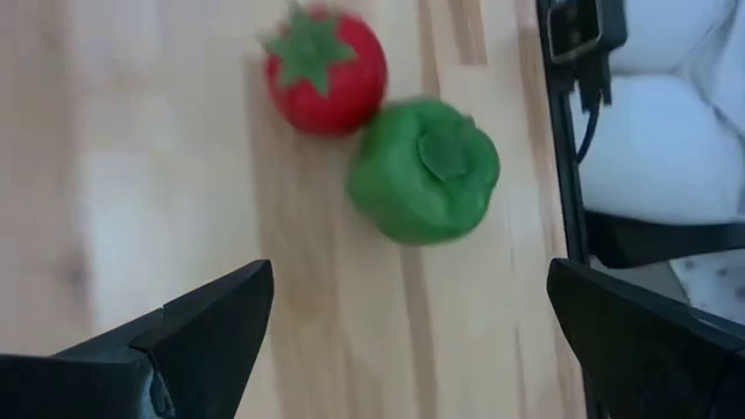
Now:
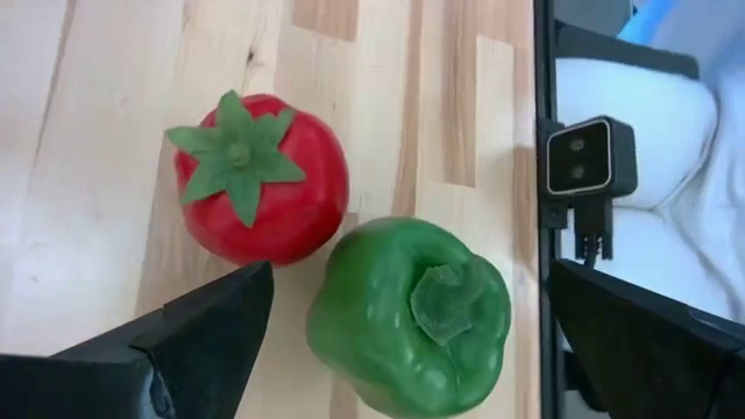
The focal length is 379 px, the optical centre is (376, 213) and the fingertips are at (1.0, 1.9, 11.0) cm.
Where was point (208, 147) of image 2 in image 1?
[287, 48]
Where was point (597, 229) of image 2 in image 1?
[597, 82]
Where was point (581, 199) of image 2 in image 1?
[583, 60]
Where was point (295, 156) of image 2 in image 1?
[347, 43]
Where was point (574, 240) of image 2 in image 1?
[579, 98]
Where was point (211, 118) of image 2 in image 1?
[284, 28]
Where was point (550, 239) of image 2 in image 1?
[559, 103]
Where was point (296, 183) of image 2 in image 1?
[351, 62]
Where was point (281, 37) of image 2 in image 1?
out of view
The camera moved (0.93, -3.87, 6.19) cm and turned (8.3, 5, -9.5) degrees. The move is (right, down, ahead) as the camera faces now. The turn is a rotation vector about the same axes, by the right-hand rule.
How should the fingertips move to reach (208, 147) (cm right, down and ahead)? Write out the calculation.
Match in image 1: (287, 48)
Lens distortion: small
Corrected for the turn = (287, 48) rotated by (-8.3, -5, 9.5) degrees = (281, 93)
Shift in x = 281 - 208 = 73 px
Pixels from centre = 281 - 376 = -95 px
Depth = (focal length · move right - pixels from centre · move ahead) / shift = (379 · 0.93 - (-95) · 6.19) / 73 = (352.47 - (-588.05)) / 73 = 940.52 / 73 = 12.9 cm
Right of the camera = (x - centre x) · depth / focal length = (208 - 376) · 12.9 / 379 = -5.7 cm
Down from the camera = (y - centre y) · depth / focal length = (147 - 213) · 12.9 / 379 = -2.2 cm
From the fingertips = (right, down, depth) - fingertips = (-5.7, -2.2, 12.9) - (1.0, 1.9, 11.0) = (-6.7, -4.1, 1.9) cm
Between the fingers? no
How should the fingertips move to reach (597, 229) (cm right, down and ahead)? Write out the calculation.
Match in image 1: (597, 82)
Lens distortion: small
Corrected for the turn = (597, 82) rotated by (-8.3, -5, 9.5) degrees = (561, 177)
Shift in y = 177 - 229 = -52 px
Pixels from centre = 177 - 213 = -36 px
Depth = (focal length · move down - pixels from centre · move ahead) / shift = (379 · (-3.87) - (-36) · 6.19) / (-52) = (-1466.73 - (-222.84)) / (-52) = -1243.89 / (-52) = 23.9 cm
Right of the camera ≈ 14.1 cm
Down from the camera ≈ 1.0 cm
From the fingertips = (right, down, depth) - fingertips = (14.1, 1.0, 23.9) - (1.0, 1.9, 11.0) = (13.1, -0.9, 12.9) cm
Between the fingers? no
